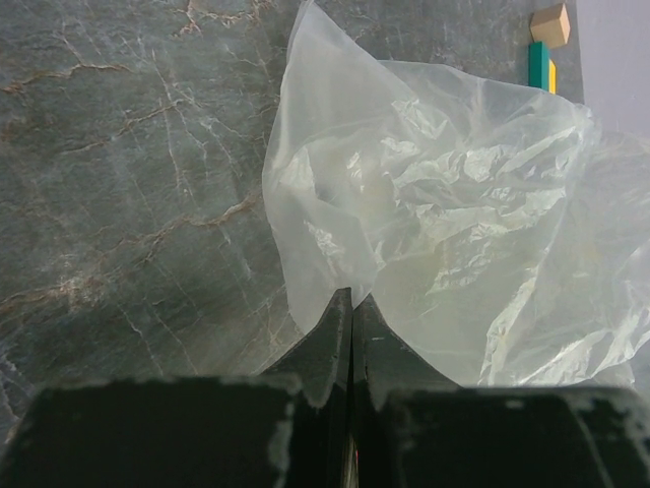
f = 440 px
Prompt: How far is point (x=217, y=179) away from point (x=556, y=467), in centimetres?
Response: 14.9 centimetres

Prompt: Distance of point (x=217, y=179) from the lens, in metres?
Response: 0.161 metres

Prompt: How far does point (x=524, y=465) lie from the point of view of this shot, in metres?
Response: 0.028 metres

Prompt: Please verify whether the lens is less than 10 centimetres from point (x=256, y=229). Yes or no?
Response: no

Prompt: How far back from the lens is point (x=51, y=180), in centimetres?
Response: 12.4 centimetres

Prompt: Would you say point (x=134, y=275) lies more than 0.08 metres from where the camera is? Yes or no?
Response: yes

